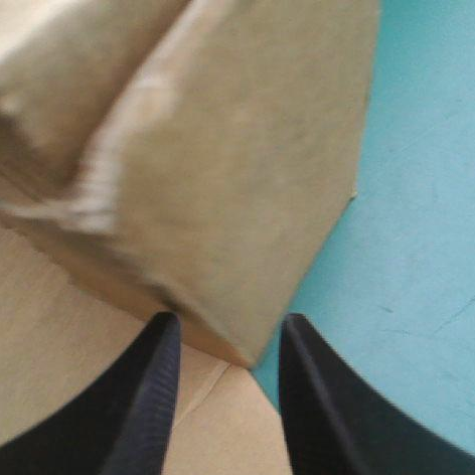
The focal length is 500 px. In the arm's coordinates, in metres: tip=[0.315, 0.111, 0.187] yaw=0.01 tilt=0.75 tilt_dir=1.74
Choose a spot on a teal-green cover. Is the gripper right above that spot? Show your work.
Teal-green cover: pixel (446, 201)
Going straight down, the gripper lands at: (258, 378)
Error right in the picture ≈ 0.090 m
Error up in the picture ≈ 0.083 m
Picture right, in the arm's axes = (cos(yaw), sin(yaw)) = (cos(0.01), sin(0.01)) = (1.000, 0.010)
Picture up, in the arm's axes = (-sin(yaw), cos(yaw)) = (-0.010, 1.000)
Move = error right × picture right + error up × picture up = 0.090 × (1.000, 0.010) + 0.083 × (-0.010, 1.000) = (0.089, 0.084) m
Target = tip + move = (0.315, 0.111) + (0.089, 0.084) = (0.404, 0.195) m
Distance to move = √(0.089² + 0.084²) = 0.122 m
Lined up (within 0.02 m)? 0.122 ≥ 0.02, so no
